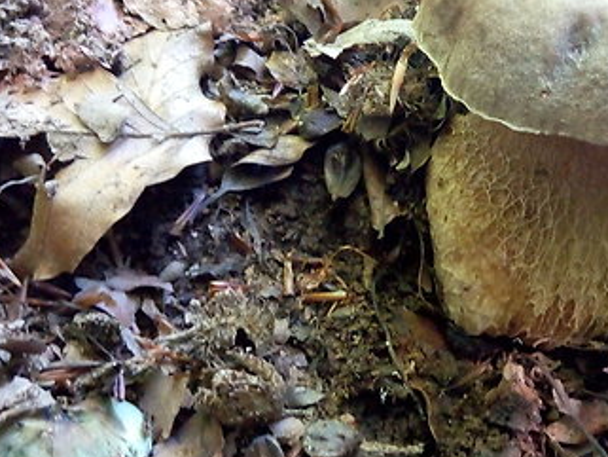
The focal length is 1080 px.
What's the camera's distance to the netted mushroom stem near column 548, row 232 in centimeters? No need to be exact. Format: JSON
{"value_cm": 29}

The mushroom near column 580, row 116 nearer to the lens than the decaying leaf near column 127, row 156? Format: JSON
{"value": true}

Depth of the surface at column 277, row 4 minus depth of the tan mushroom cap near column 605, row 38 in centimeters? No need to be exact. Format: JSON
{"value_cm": 10}

